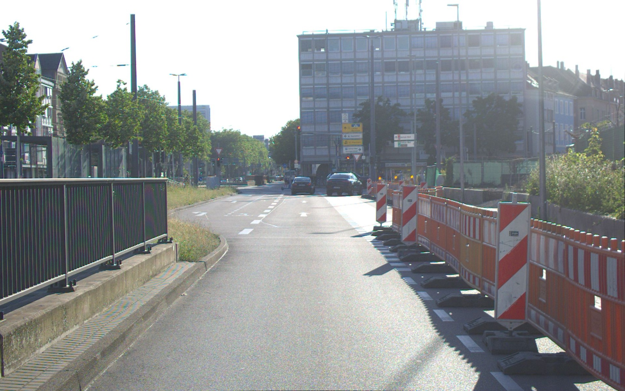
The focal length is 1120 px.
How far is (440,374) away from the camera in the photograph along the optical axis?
8.70 metres

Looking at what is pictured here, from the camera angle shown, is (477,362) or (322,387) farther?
(477,362)

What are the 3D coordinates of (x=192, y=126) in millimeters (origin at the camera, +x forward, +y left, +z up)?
(72341, 7621, 4200)

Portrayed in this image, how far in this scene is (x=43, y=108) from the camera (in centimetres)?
3236

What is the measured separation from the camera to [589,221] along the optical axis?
2159cm

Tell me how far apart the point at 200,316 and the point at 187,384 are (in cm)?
388

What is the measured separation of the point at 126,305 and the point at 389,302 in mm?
3443

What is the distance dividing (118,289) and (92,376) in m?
3.46

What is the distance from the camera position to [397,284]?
15501 mm

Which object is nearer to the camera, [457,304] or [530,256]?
[530,256]

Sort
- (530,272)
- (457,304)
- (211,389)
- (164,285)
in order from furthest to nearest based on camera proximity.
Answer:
1. (164,285)
2. (457,304)
3. (530,272)
4. (211,389)

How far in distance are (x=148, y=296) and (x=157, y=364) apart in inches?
138

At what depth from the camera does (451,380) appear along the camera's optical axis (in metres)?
8.82

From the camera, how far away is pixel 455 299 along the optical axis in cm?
1298

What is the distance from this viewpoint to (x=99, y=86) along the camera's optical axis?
139 ft

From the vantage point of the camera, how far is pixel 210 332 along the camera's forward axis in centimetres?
1099

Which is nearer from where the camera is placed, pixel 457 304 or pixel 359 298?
pixel 457 304

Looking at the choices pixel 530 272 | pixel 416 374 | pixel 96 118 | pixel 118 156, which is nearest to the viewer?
pixel 416 374

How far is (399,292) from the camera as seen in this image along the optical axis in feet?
47.8

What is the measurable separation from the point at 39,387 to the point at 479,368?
3.88 meters

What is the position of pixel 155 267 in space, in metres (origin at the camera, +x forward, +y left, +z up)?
(14.22, 1.97, -0.95)

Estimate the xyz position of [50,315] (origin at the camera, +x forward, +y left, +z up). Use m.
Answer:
(8.59, 2.00, -0.95)

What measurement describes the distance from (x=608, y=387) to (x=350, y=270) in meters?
9.97
